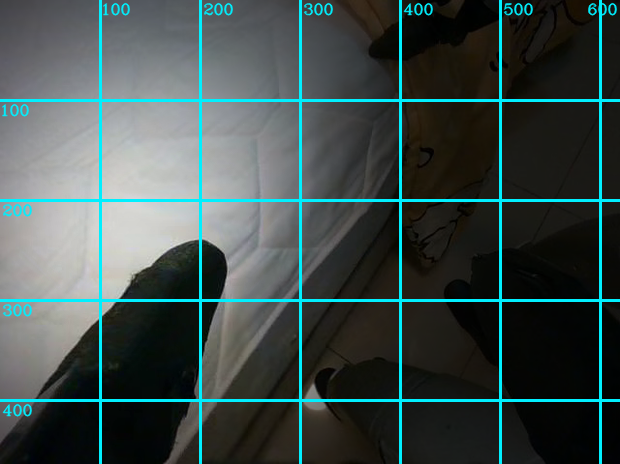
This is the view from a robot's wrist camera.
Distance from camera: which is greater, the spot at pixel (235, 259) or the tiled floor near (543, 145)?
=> the tiled floor near (543, 145)
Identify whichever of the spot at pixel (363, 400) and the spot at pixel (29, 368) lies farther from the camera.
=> the spot at pixel (363, 400)
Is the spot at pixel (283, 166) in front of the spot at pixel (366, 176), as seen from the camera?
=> yes
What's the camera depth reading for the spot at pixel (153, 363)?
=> 66 mm
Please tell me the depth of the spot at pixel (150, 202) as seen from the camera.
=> 296 mm
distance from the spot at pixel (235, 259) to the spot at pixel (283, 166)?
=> 86 mm
